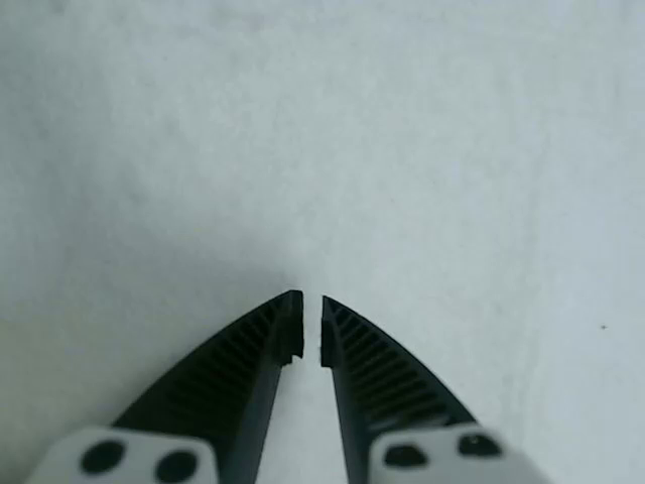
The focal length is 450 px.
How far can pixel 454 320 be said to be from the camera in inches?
5.77

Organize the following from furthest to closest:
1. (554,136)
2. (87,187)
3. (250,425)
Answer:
1. (554,136)
2. (87,187)
3. (250,425)

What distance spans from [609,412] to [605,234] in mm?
59

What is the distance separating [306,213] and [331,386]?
2.14 inches

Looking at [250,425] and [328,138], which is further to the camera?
[328,138]

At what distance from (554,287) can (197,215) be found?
0.390 ft

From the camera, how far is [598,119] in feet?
0.53

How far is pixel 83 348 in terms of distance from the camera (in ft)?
0.43

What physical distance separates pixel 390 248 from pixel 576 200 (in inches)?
2.66

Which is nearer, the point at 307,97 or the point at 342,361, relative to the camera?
the point at 342,361

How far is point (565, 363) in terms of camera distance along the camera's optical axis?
149mm

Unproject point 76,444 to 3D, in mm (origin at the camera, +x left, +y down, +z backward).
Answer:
(41, 33, -74)

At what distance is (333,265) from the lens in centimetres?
14.4

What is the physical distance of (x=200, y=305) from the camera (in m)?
0.14

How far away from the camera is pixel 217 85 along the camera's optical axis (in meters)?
0.15

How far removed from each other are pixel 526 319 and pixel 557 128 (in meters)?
0.07

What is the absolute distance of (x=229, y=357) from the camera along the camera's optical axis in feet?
0.34

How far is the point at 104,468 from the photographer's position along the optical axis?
7.0 cm

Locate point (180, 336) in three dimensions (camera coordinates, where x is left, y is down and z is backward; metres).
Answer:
(0.045, 0.028, -0.136)

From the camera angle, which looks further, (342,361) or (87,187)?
(87,187)

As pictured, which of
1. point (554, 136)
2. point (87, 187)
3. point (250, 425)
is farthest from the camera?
point (554, 136)

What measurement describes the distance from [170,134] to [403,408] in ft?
0.35

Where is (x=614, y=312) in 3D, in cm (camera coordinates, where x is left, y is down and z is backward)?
(-9.5, 2.3, -15.3)
